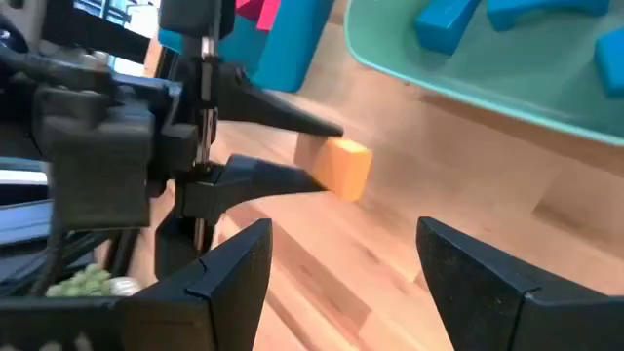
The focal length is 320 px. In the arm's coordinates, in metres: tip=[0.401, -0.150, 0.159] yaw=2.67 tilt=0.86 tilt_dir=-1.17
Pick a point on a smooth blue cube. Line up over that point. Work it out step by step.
Smooth blue cube: pixel (443, 20)
Going straight down, the gripper lands at: (483, 227)
Offset right in the image: about -0.007 m
Offset up in the image: about 0.151 m
Image right, in the arm's axes = (cos(yaw), sin(yaw)) = (cos(2.67), sin(2.67)) = (-0.891, 0.454)
Image up, in the arm's axes = (-sin(yaw), cos(yaw)) = (-0.454, -0.891)
Move = offset right * image right + offset up * image up = -0.007 * (-0.891, 0.454) + 0.151 * (-0.454, -0.891) = (-0.062, -0.138) m
Goal = tip + move = (0.401, -0.150) + (-0.062, -0.138) = (0.339, -0.288) m
Distance to move = sqrt((-0.062)^2 + (-0.138)^2) = 0.151 m
Lined up before the move (within 0.02 m)? 0.151 >= 0.02, so no
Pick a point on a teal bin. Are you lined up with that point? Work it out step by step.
Teal bin: pixel (521, 72)
Going straight down, the gripper lands at: (483, 227)
Offset right in the image: about 0.034 m
Offset up in the image: about 0.108 m
Image right, in the arm's axes = (cos(yaw), sin(yaw)) = (cos(2.67), sin(2.67)) = (-0.891, 0.454)
Image up, in the arm's axes = (-sin(yaw), cos(yaw)) = (-0.454, -0.891)
Move = offset right * image right + offset up * image up = 0.034 * (-0.891, 0.454) + 0.108 * (-0.454, -0.891) = (-0.079, -0.081) m
Goal = tip + move = (0.401, -0.150) + (-0.079, -0.081) = (0.322, -0.231) m
Distance to move = sqrt((-0.079)^2 + (-0.081)^2) = 0.113 m
Lined up (within 0.02 m)? 0.113 >= 0.02, so no
